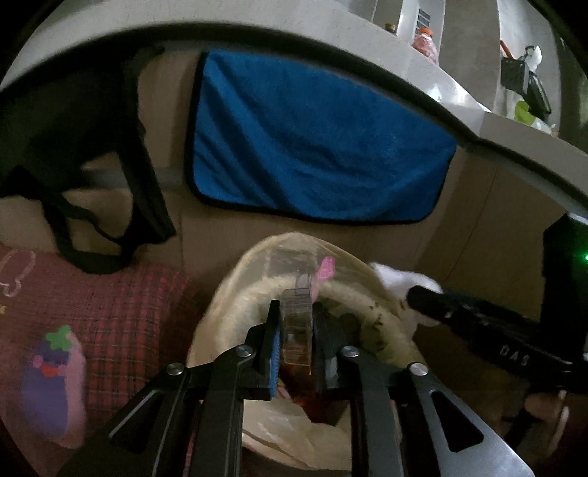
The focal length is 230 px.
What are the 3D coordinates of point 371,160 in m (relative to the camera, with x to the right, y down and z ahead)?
(0.089, -0.102, 0.240)

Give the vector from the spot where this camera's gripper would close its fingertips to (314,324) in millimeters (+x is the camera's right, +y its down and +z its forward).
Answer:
(9, 0, -33)

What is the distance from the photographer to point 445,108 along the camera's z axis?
20.4cm

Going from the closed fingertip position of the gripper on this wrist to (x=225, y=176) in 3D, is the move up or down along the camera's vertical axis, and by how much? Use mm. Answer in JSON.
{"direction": "up", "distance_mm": 106}

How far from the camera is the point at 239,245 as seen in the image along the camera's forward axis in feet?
0.90

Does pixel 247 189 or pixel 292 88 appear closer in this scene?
pixel 292 88

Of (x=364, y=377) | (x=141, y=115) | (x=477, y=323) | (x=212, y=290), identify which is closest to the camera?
(x=364, y=377)

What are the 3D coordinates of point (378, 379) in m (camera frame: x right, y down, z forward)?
(0.027, 0.043, 0.061)

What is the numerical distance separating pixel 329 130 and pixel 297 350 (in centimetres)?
20.6

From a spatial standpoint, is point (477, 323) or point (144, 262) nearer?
point (477, 323)

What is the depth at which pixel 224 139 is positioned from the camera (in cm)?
19.1

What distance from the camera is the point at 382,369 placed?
0.07 m

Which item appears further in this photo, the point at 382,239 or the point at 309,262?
the point at 382,239

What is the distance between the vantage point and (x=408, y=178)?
266 mm

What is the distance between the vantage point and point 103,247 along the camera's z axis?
0.21m

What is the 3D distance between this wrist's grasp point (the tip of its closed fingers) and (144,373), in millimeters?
150

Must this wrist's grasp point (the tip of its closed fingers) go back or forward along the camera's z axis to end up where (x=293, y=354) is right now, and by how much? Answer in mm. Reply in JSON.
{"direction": "back", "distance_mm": 32}

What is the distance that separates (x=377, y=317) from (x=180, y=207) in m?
0.27

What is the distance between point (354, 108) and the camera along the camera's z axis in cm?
20.2

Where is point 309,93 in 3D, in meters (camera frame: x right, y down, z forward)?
(0.015, -0.152, 0.185)

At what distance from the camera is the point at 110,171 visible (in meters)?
0.18

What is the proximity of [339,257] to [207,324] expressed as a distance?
192 mm

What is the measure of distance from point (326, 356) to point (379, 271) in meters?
0.13

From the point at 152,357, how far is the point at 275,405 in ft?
0.39

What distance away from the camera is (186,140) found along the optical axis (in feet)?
0.60

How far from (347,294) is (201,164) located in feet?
0.77

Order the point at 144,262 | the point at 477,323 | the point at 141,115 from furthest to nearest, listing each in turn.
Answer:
the point at 144,262 → the point at 141,115 → the point at 477,323
